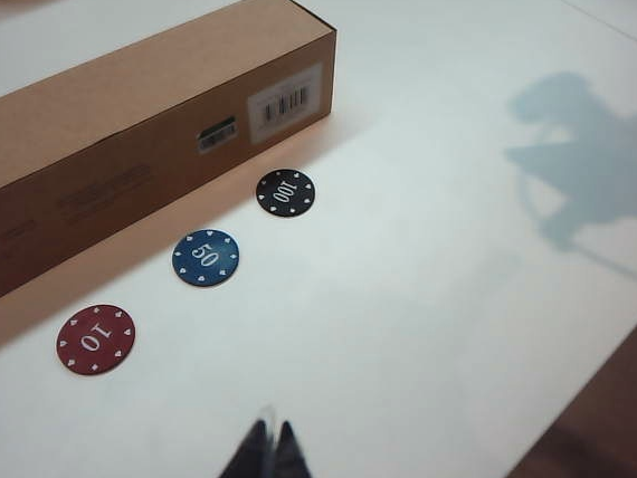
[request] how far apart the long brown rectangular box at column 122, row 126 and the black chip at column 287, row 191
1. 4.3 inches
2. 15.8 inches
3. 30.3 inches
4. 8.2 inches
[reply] 1
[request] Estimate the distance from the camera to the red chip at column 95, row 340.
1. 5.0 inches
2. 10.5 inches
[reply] 2
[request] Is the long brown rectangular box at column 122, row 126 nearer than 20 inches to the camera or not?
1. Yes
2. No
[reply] 1
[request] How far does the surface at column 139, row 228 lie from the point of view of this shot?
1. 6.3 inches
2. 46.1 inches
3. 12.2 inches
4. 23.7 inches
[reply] 3
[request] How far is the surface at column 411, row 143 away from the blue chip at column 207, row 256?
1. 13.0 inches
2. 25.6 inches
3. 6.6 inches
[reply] 3
